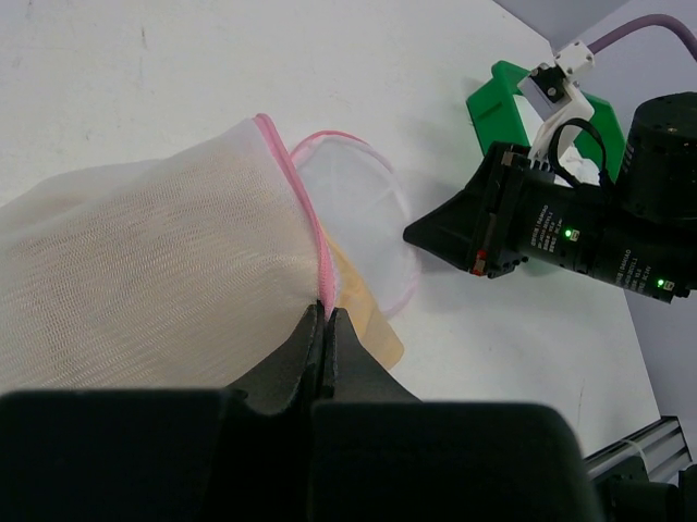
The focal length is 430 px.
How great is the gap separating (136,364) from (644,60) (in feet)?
2.97

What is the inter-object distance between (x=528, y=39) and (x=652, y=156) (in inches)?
25.64

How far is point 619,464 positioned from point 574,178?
16.54 inches

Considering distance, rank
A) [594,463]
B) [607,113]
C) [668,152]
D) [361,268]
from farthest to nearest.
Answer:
[607,113]
[594,463]
[361,268]
[668,152]

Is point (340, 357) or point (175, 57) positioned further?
point (175, 57)

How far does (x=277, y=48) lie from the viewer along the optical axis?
1.231 ft

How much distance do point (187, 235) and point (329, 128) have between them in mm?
196

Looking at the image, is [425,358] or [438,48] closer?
[425,358]

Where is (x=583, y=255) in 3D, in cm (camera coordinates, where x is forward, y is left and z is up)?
(28.0, -15.6, 0.6)

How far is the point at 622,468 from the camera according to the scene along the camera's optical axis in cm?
52.4

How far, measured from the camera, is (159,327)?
225mm

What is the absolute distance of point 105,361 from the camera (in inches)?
8.41

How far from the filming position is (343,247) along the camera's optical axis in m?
0.35

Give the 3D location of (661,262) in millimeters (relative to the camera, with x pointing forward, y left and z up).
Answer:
(252, -188, 1)

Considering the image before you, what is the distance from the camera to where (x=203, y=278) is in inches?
9.30

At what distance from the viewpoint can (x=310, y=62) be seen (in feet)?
1.30

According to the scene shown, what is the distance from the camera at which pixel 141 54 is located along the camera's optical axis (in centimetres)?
29.5

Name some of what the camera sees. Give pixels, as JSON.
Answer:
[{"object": "bra", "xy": [371, 327]}, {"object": "pink zipper band", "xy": [303, 197]}]
